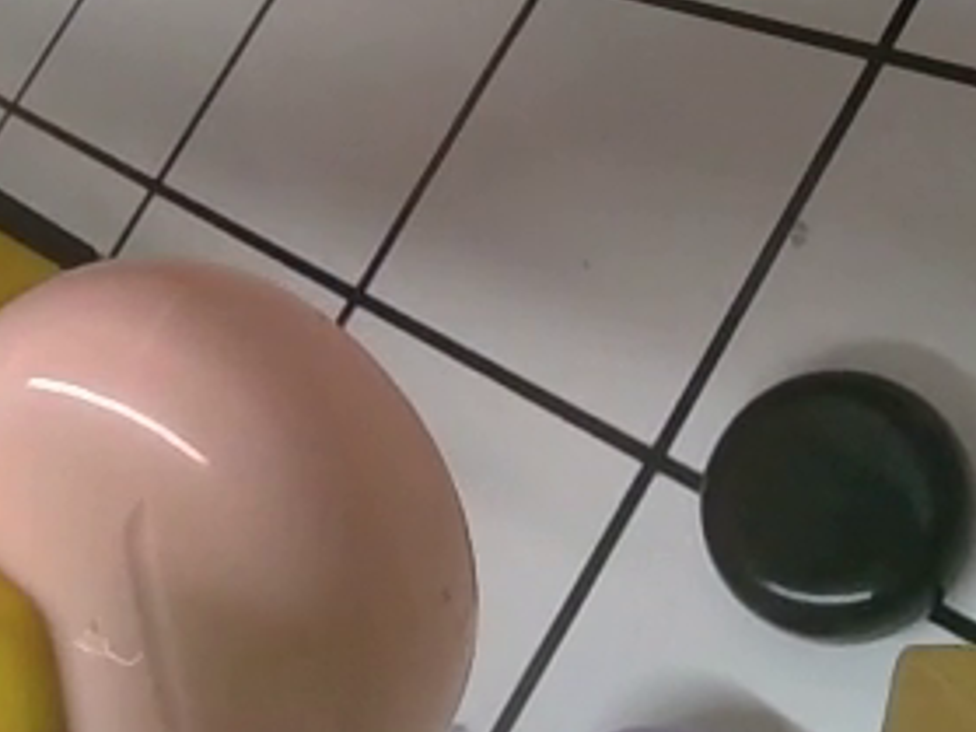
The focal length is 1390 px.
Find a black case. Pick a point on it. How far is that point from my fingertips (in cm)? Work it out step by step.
Where the fingertips would meet: pixel (425, 728), depth ≈ 9.3 cm
Black case: pixel (841, 499), depth ≈ 24.2 cm
Ahead = object depth − fingertip depth = 24.2 − 9.3 = 14.9 cm
Right of the fingertips ≈ 7.7 cm
Down from the fingertips ≈ 1.5 cm
Straight-line distance = √(ahead² + right² + down²) = √(14.9² + 7.7² + 1.5²) = 16.8 cm
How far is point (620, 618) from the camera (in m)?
0.277
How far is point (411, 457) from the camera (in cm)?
10.2
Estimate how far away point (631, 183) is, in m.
0.323
